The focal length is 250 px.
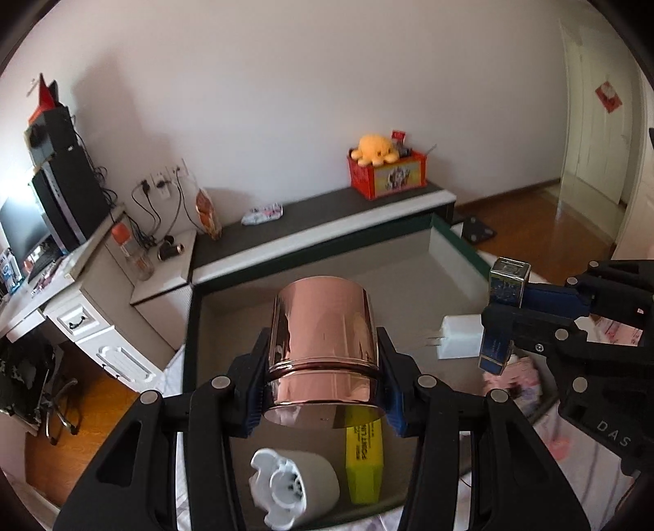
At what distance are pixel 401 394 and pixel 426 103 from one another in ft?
4.754

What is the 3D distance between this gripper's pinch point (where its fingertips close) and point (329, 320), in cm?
4.7

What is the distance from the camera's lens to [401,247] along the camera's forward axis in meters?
0.279

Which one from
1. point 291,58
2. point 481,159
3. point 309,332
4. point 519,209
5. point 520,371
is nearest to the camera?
point 309,332

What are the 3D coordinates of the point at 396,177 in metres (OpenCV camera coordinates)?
(0.336, -0.407, 1.035)

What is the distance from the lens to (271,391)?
7.4 centimetres

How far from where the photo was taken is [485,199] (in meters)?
1.600

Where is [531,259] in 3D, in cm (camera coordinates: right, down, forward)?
(129.4, -6.0, 114.4)

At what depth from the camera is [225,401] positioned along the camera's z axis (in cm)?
6.8

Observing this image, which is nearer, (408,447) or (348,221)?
(408,447)

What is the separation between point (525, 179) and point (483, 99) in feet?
3.356

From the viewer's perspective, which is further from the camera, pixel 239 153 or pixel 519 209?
pixel 519 209

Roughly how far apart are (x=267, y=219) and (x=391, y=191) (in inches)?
22.50

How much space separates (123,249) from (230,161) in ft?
1.918

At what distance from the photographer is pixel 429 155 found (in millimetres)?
1248

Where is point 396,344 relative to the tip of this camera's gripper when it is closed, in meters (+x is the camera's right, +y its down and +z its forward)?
(0.068, 0.034, 0.083)

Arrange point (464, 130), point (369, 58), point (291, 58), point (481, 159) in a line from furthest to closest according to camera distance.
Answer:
1. point (481, 159)
2. point (464, 130)
3. point (369, 58)
4. point (291, 58)

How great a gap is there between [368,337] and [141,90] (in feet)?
3.961

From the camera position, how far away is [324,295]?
0.093m

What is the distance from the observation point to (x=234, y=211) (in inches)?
44.25

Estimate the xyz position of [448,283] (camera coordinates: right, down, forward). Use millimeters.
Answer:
(142, 16, 255)

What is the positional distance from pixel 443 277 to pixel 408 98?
119.5cm

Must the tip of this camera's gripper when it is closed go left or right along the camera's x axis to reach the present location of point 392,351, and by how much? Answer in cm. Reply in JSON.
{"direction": "right", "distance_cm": 2.8}

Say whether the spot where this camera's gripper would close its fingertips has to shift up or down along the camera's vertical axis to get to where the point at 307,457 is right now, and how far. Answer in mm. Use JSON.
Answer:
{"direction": "down", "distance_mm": 86}

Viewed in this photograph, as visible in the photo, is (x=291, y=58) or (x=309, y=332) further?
(x=291, y=58)

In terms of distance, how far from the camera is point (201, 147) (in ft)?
2.945

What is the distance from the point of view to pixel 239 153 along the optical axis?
971 millimetres
